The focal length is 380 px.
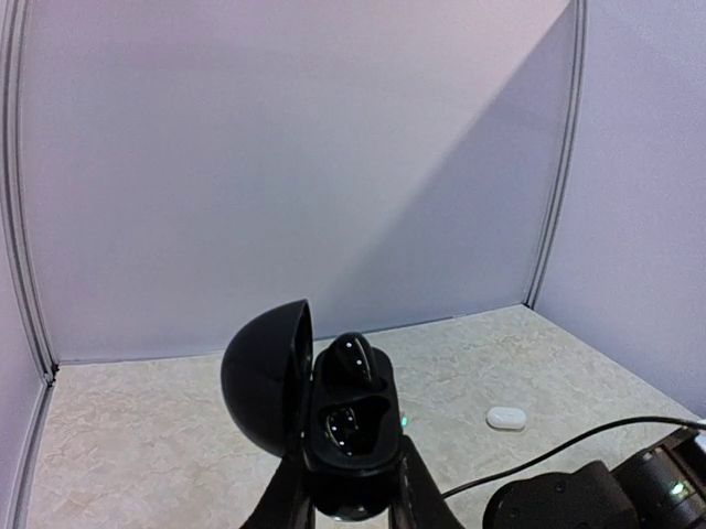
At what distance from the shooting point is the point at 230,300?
640 millimetres

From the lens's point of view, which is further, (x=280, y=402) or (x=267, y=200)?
(x=267, y=200)

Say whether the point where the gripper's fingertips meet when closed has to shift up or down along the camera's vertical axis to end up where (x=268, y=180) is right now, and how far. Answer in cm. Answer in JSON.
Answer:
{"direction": "up", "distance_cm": 18.2}

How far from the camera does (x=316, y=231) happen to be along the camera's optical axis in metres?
0.66

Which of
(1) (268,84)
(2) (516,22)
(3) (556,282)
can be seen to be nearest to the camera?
(1) (268,84)

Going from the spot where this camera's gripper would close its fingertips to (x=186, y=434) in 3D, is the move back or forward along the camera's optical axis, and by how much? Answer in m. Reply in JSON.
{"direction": "forward", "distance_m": 0.351}

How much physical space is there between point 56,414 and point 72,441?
0.213 feet

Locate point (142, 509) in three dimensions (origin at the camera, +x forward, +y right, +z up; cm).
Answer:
(31.8, -23.6, -28.6)

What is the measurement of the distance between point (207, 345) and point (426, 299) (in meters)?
0.48

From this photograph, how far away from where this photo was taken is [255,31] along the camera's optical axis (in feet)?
1.62

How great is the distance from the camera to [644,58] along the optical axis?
620 mm

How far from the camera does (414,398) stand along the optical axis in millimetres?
583

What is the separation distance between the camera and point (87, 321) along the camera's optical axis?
0.54 m

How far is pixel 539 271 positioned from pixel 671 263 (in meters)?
0.40

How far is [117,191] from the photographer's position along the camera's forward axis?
19.46 inches

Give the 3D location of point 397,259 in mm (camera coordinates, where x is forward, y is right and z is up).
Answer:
(766, 98, 0)

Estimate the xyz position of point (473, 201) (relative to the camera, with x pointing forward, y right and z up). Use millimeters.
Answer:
(801, 277, 130)

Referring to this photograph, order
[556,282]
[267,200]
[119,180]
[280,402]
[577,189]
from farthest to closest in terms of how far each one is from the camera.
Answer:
1. [556,282]
2. [577,189]
3. [267,200]
4. [119,180]
5. [280,402]

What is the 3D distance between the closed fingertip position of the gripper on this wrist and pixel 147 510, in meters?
0.40

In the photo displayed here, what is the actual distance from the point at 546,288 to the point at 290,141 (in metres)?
0.82

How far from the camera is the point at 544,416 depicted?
545mm

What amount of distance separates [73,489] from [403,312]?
0.70m

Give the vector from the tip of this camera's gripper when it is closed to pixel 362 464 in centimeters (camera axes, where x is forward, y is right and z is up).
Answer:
(-2.5, 0.2, 1.2)

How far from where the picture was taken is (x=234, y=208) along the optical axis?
0.59 meters

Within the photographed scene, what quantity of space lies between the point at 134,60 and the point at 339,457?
586mm

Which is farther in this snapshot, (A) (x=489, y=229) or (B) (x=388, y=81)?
(A) (x=489, y=229)

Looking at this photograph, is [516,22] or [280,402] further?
[516,22]
